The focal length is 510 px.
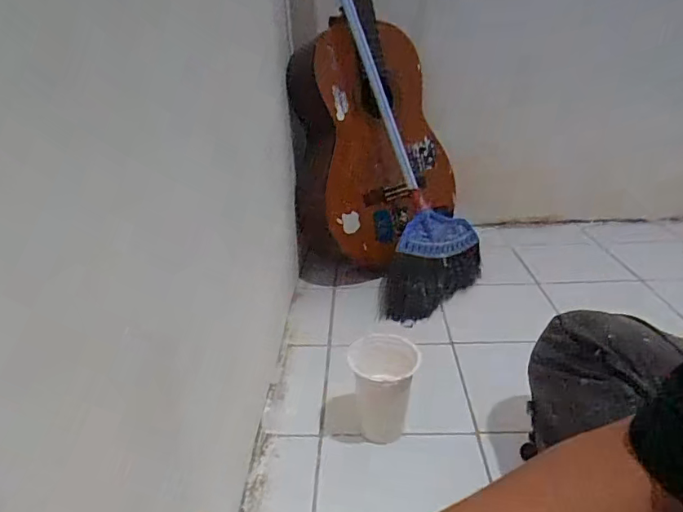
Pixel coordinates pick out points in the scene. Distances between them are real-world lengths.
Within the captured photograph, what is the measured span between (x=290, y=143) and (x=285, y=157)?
0.040 meters

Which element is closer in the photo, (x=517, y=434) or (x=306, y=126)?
(x=517, y=434)

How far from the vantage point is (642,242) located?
112.3cm

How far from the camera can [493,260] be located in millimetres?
1049

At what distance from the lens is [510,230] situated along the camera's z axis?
1.174m

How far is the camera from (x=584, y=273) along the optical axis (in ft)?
3.303

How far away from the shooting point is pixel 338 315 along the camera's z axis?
0.953m

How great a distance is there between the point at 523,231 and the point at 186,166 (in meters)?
0.766

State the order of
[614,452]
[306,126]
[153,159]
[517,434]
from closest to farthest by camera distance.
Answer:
[614,452] < [517,434] < [153,159] < [306,126]

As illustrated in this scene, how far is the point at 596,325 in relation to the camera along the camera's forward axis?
1.782 ft

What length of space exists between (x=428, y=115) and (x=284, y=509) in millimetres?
852

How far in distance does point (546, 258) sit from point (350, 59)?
57.3 centimetres

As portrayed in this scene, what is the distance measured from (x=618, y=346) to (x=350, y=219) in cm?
53.1

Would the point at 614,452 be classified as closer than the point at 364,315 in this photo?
Yes

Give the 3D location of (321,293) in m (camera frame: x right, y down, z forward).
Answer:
(-0.040, 0.075, 1.020)

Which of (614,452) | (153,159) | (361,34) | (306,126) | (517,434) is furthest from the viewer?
(306,126)

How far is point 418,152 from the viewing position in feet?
3.493

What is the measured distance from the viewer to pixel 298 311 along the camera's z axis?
1.002 metres

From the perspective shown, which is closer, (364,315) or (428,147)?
(364,315)

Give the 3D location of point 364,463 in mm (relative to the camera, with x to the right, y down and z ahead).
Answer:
(28, 255, 619)

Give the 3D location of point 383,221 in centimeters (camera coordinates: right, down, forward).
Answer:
(8.7, -7.2, 105.2)

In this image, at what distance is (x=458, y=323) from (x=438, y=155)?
393 millimetres

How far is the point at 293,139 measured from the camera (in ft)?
3.396
